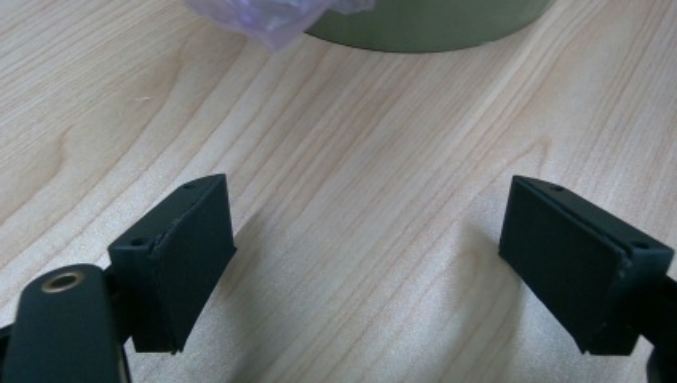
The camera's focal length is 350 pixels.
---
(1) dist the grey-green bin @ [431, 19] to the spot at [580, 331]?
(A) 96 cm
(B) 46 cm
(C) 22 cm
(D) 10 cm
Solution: D
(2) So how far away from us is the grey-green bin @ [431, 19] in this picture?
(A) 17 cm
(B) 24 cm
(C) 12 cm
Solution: C
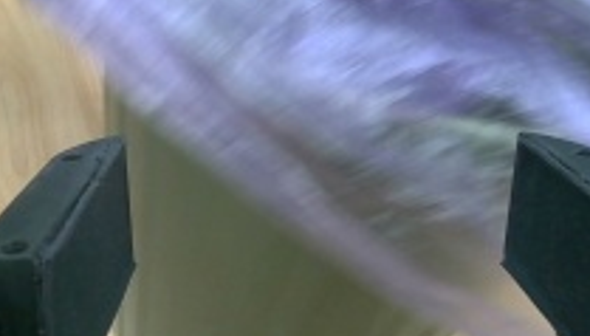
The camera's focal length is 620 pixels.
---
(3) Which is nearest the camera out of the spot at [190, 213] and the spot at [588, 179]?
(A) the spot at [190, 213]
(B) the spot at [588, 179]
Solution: B
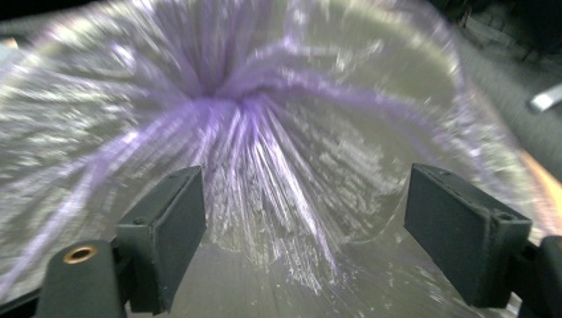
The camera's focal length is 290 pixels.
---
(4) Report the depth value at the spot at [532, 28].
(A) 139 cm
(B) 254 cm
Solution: A
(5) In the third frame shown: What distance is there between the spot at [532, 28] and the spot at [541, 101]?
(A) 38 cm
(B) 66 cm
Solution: A
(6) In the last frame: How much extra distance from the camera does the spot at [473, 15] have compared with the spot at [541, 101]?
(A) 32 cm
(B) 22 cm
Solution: A
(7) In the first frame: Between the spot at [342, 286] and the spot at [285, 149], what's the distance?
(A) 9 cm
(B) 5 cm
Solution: B
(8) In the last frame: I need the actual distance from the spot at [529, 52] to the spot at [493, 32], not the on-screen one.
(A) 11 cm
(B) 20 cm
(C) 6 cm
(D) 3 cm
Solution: B
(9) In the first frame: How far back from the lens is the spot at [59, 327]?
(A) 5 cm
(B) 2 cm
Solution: A
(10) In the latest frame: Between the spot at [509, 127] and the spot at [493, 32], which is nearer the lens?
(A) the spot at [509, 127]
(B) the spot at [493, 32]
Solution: A
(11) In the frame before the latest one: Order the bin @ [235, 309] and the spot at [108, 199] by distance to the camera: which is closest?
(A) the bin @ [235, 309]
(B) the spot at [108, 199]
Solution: B
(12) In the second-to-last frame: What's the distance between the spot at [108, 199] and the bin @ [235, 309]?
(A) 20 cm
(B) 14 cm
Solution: B
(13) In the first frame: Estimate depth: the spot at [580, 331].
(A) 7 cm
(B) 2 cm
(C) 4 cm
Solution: A
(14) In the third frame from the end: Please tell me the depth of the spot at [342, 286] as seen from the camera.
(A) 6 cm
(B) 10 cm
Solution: B
